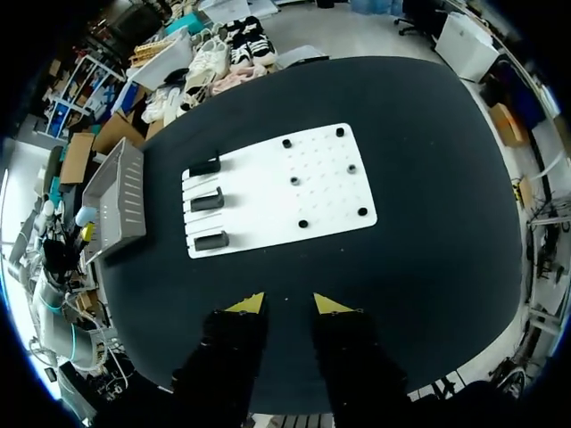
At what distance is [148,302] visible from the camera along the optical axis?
0.319 metres

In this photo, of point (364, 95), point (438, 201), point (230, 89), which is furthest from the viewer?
point (230, 89)

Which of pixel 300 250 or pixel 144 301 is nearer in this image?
pixel 300 250

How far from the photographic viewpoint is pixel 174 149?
1.068 ft

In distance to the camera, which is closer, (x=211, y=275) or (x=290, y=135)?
(x=290, y=135)

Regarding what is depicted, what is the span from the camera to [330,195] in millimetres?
249

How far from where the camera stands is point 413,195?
0.233 m

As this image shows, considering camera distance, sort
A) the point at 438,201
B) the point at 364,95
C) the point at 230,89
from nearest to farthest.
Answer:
the point at 438,201 < the point at 364,95 < the point at 230,89

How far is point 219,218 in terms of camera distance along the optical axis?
280mm

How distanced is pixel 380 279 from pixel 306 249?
0.116 meters

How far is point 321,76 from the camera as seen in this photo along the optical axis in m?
0.271

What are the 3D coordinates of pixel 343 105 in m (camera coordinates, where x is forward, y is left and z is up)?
(0.260, -0.089, 0.198)

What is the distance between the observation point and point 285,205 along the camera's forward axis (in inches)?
10.25

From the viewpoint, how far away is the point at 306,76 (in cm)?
27.7

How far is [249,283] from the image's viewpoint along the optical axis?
0.273m

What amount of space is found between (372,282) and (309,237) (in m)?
0.112

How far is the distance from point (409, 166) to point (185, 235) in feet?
1.288

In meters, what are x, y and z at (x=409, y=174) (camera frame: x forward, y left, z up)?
(0.235, -0.181, 0.075)

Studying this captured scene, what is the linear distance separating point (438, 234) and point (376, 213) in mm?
115

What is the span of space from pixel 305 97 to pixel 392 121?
15.3 centimetres

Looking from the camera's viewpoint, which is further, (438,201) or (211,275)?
(211,275)

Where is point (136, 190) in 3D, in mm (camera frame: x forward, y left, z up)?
(314, 343, 75)

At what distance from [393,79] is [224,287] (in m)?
0.493
